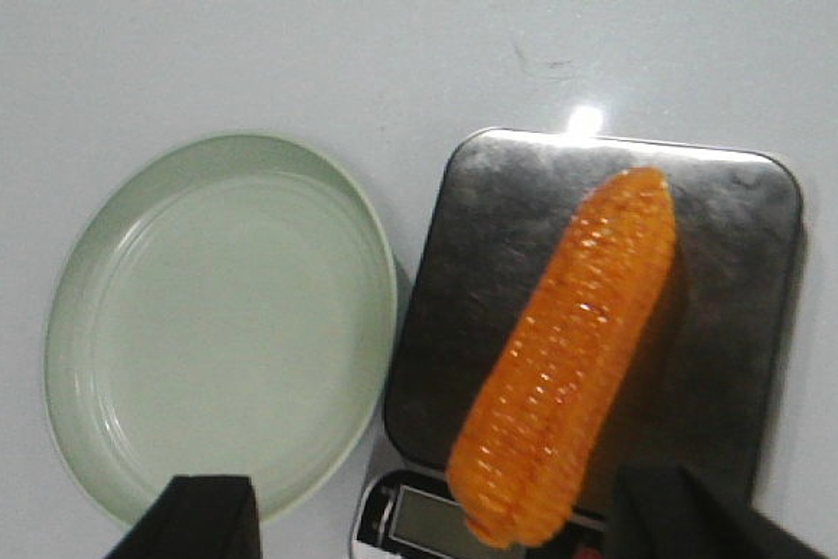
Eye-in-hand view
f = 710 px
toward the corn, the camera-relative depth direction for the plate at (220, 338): closer
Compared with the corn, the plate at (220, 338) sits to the left in the photo.
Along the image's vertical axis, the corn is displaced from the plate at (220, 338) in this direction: down.
